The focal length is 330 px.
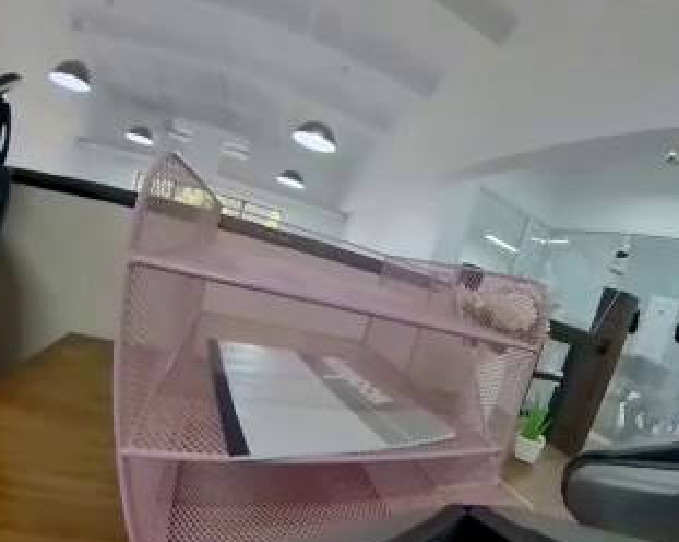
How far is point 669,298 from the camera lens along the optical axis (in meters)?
2.103

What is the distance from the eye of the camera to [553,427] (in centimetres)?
125.0

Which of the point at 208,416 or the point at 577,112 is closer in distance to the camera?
the point at 208,416

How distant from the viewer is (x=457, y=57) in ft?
10.812

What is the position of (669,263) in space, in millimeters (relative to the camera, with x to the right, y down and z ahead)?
(3103, -258, 2182)

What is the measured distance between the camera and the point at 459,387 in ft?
0.824

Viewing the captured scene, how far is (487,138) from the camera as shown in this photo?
8.412 feet

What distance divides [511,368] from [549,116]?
8.043 feet

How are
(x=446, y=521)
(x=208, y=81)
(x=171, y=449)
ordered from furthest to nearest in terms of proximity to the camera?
1. (x=208, y=81)
2. (x=171, y=449)
3. (x=446, y=521)

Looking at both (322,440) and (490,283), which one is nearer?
(322,440)

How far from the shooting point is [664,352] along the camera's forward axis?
79.18 inches

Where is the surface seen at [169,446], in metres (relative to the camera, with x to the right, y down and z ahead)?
(-0.082, 0.073, 0.139)

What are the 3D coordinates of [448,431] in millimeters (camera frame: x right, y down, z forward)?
(69, 109, 199)

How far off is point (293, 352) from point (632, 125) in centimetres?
208.5

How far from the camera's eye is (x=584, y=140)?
1.634 meters

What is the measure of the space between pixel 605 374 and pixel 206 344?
169.4 centimetres

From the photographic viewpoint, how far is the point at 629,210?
2.604m

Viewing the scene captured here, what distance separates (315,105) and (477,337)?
5.311 metres

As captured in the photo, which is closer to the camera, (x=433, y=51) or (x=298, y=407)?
(x=298, y=407)

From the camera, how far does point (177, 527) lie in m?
0.167

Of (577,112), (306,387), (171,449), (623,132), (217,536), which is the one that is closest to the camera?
(171,449)

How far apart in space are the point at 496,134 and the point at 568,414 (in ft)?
7.316

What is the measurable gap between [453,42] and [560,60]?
1490 mm
